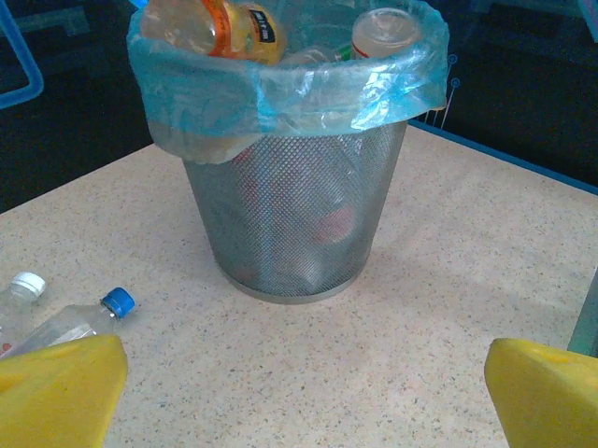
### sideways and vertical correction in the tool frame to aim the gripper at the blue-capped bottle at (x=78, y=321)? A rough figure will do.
left: 223 millimeters, down: 175 millimeters

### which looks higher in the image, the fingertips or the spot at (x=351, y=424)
the fingertips

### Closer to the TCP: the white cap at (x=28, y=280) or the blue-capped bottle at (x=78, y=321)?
the blue-capped bottle

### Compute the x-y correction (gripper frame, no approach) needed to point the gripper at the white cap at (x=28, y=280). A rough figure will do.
left: 306 millimeters, down: 165 millimeters

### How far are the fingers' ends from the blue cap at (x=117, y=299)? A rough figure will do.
360 millimeters

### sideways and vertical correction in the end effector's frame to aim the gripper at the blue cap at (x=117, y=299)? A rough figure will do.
left: 202 millimeters, down: 177 millimeters

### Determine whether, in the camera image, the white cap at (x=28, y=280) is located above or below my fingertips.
above

